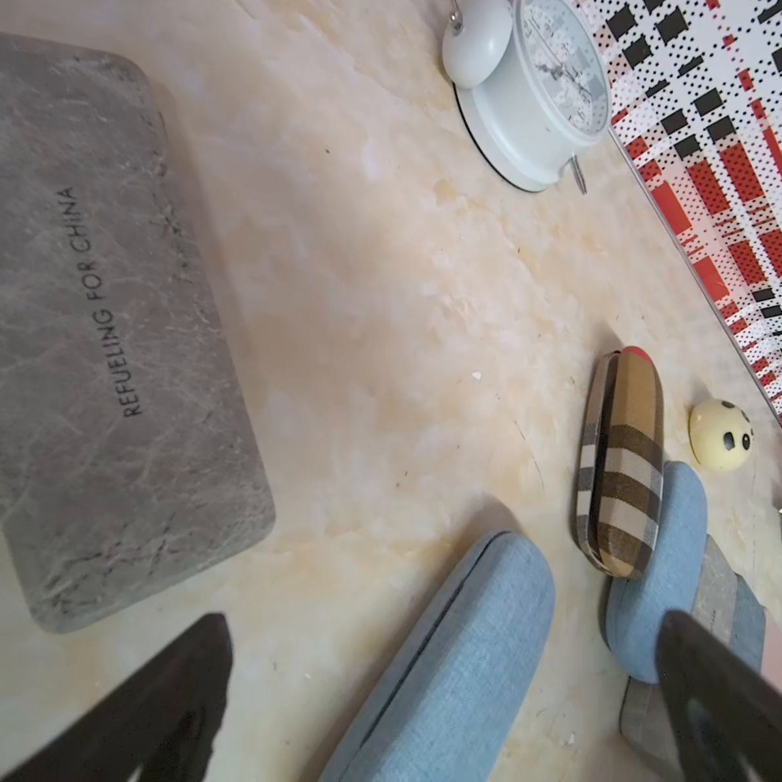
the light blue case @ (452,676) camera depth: 19.0 cm
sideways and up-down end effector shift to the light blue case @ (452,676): Right 0.5 cm, down 10.3 cm
